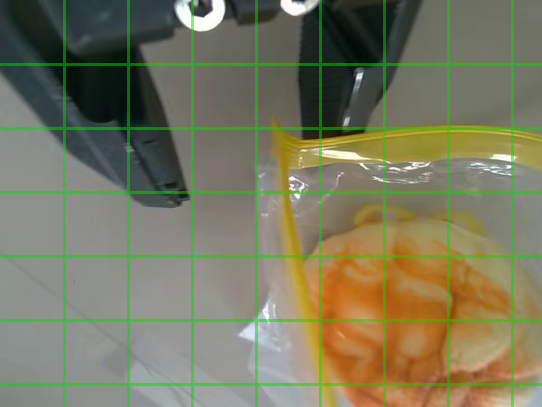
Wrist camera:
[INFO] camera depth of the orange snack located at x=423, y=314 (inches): 3.9
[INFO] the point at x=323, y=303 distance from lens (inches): 4.4
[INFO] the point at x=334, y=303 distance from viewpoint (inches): 4.3
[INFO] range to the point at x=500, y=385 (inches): 3.6
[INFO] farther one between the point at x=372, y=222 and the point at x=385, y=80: point at x=372, y=222
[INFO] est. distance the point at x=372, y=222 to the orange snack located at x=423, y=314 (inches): 1.5
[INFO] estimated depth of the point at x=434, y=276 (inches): 4.0
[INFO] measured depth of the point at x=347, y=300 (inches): 4.2
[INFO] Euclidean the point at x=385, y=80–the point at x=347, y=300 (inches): 2.7
